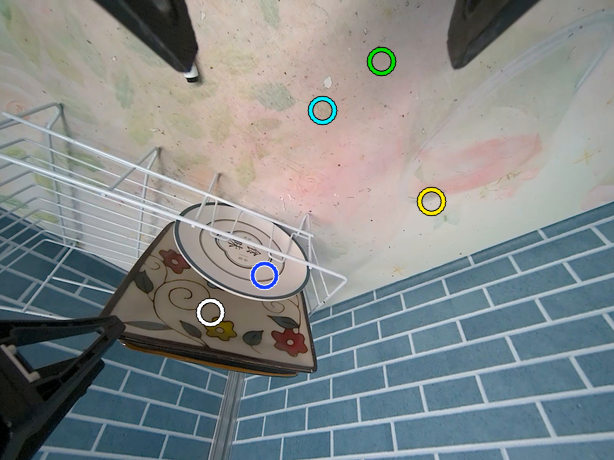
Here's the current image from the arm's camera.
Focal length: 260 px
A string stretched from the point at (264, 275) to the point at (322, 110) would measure 20.4cm.
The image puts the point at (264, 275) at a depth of 33.3cm.
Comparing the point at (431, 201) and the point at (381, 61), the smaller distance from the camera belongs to the point at (381, 61).
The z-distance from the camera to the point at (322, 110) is 30.6cm.
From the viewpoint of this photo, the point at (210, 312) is 30.5cm away.
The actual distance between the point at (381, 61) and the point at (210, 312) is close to 32.1cm.
